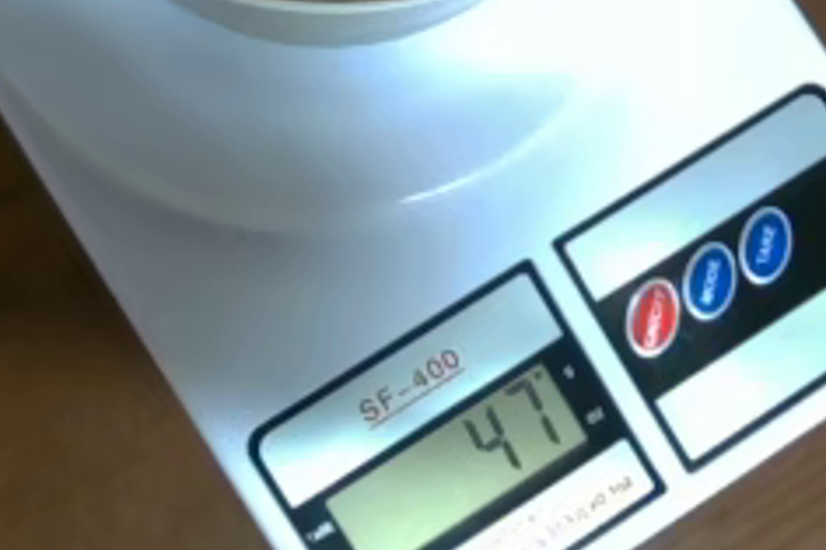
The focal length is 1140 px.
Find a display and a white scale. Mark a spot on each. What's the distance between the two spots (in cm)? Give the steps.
Display: at (516, 432), depth ≈ 22.8 cm
White scale: at (516, 250), depth ≈ 22.8 cm
Offset in the image plane ≈ 3.6 cm
Depth offset = 22.8 − 22.8 = 0.0 cm
Straight-line distance = √(offset in the image plane² + depth offset²) = √(3.6² + 0.0²) = 3.6 cm
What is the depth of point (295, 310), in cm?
22.2
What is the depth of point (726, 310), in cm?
23.4
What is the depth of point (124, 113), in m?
0.205
